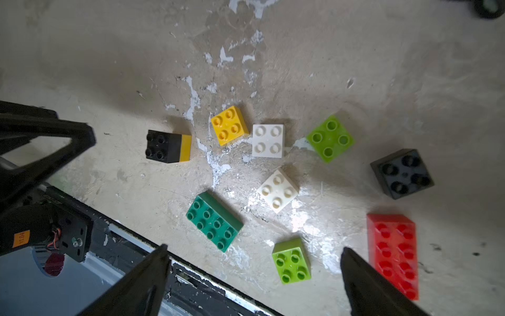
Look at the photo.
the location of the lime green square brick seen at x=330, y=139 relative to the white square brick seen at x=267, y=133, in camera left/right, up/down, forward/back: 5.8 centimetres right, 0.8 centimetres down and 1.8 centimetres back
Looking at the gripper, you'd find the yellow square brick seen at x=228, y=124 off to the left in this shot.
